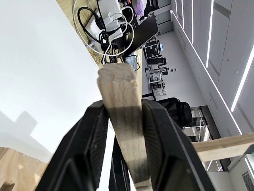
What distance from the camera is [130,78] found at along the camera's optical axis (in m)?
0.07

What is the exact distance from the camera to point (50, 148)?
224 millimetres

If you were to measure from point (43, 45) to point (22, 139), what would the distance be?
18.2cm

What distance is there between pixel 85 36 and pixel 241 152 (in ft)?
1.51

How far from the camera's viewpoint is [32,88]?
0.21 metres

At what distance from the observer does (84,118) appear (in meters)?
0.07

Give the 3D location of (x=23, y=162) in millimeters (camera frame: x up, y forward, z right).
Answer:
(-85, 158, -135)

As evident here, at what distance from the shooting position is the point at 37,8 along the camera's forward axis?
0.24m

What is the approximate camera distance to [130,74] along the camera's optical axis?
0.07 meters

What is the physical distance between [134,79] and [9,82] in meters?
0.21

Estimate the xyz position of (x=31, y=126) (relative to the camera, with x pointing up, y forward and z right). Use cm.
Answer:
(-4.6, 20.1, -15.6)

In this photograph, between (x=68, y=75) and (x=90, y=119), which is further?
(x=68, y=75)

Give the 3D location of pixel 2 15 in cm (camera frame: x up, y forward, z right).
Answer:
(13.2, 18.2, -19.6)

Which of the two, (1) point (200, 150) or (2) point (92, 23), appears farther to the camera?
(2) point (92, 23)

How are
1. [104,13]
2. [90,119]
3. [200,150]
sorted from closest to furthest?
[90,119] → [200,150] → [104,13]

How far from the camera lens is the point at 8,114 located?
17.4cm

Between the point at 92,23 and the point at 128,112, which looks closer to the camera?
the point at 128,112

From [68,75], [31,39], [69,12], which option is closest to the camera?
[31,39]

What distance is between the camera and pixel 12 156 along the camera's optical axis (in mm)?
149

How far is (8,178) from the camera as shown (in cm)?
13.9

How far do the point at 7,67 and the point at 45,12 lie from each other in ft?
0.55

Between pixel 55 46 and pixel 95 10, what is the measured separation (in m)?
0.31
